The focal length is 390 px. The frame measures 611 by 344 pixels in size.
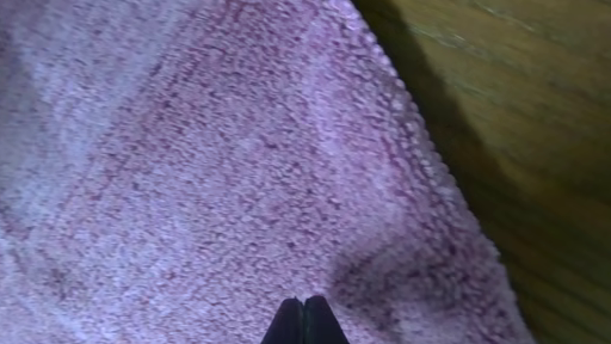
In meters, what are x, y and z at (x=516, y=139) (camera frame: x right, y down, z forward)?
(0.048, -0.007, 0.088)

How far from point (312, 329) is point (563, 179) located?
64 mm

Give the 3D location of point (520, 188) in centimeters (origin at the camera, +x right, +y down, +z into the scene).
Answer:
(4.9, 0.4, 8.9)

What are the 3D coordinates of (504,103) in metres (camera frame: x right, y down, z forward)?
(0.045, -0.015, 0.088)

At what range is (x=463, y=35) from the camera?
8.9 cm

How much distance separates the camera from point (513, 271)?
92mm

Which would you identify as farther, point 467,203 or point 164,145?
point 164,145

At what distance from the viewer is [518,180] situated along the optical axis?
89mm

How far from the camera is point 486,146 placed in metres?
0.091

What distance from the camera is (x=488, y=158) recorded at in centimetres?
9.1

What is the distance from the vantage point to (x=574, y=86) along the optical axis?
82 mm

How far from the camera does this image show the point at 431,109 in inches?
3.71

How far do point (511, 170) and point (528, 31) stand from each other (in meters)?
0.030

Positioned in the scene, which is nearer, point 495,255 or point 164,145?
point 495,255

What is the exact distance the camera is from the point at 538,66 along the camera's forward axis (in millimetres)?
84

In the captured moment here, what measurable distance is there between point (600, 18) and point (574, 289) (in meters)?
0.058

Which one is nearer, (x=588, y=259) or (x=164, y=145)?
(x=588, y=259)

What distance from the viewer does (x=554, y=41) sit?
0.082m

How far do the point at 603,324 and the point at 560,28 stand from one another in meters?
0.066

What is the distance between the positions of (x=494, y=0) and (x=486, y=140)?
0.099ft

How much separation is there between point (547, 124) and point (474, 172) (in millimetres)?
18
